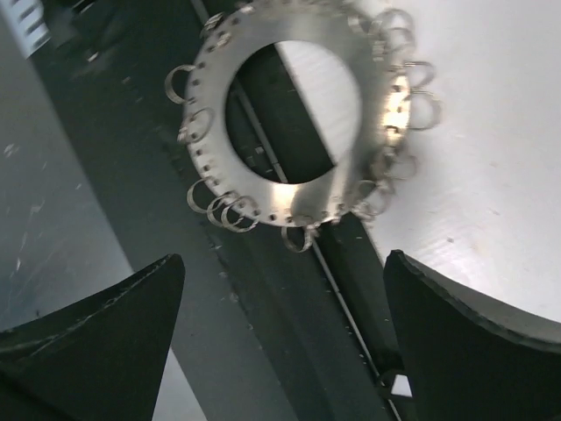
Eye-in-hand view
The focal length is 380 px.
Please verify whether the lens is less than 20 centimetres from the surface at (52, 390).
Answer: Yes.
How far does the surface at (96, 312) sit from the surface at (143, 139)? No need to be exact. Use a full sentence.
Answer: A straight line from the surface at (143, 139) to the surface at (96, 312) would be 19 centimetres long.
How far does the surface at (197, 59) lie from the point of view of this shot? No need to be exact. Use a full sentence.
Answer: The depth of the surface at (197, 59) is 24 centimetres.
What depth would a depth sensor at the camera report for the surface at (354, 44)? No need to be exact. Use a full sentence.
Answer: The surface at (354, 44) has a depth from the camera of 22 centimetres.
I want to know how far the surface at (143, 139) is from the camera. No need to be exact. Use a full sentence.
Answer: The surface at (143, 139) appears at a camera distance of 26 centimetres.
